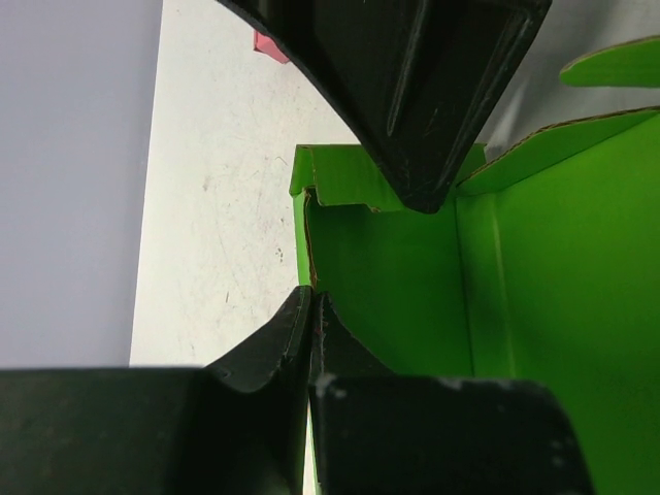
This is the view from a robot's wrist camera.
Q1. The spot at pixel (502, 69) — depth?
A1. about 104 mm

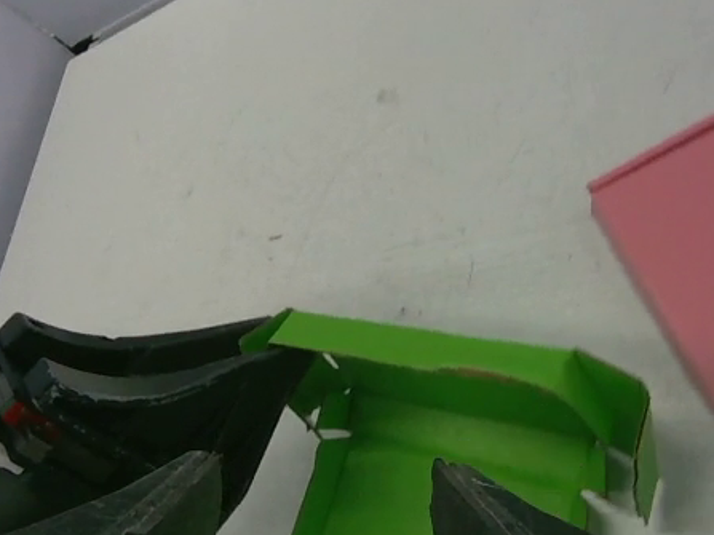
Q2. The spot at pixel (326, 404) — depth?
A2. about 334 mm

